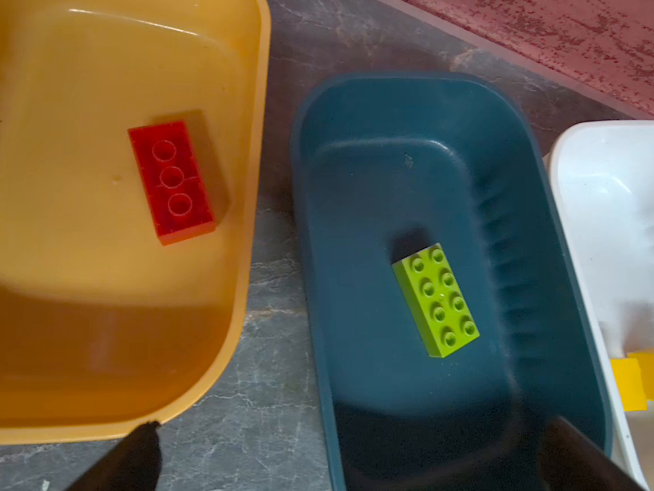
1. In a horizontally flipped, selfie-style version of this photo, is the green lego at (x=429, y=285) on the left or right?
Left.
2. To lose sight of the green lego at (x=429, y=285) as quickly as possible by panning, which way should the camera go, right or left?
Left.
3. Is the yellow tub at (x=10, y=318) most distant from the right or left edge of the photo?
Right.
